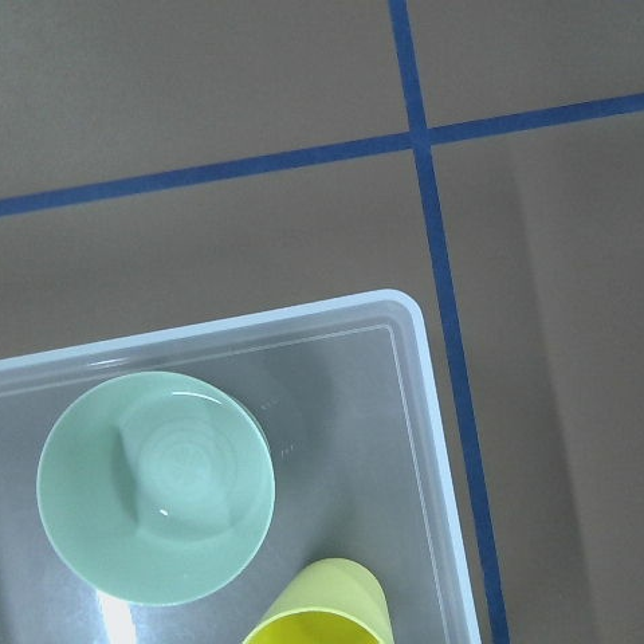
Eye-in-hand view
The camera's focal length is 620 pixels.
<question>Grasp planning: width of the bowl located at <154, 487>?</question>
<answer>119 millimetres wide.</answer>
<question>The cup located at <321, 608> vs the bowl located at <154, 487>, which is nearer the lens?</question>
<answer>The cup is closest.</answer>
